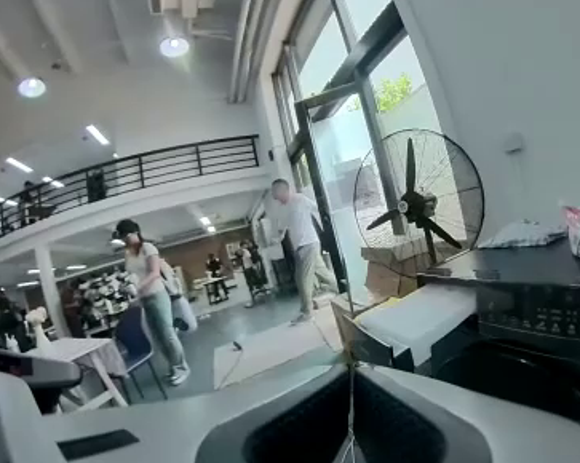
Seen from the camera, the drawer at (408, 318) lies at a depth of 1.4 feet.
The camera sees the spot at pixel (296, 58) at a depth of 13.0 feet.
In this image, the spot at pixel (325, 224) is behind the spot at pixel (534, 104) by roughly 6.1 feet.
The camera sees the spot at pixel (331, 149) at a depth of 8.2 feet.
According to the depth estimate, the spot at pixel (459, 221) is 3.1 feet from the camera.
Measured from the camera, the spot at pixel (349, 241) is 7.8 feet away.
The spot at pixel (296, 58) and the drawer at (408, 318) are 15.9 feet apart.
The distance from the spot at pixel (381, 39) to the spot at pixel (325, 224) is 6.1 feet.
